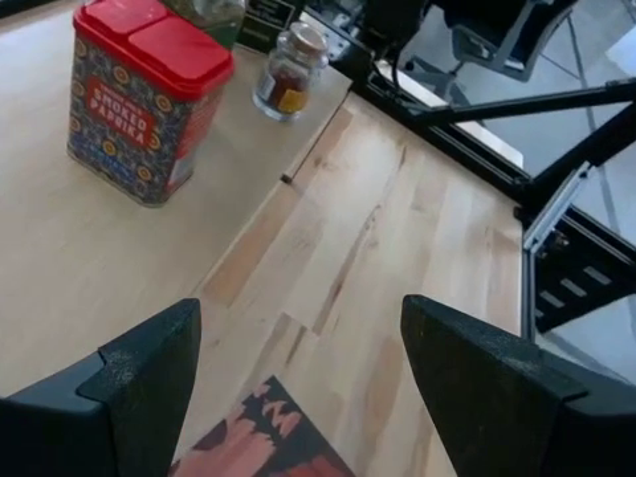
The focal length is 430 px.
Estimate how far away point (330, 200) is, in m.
0.532
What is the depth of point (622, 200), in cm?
279.3
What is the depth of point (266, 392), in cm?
35.2
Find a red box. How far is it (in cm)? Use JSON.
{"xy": [142, 98], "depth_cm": 18.7}
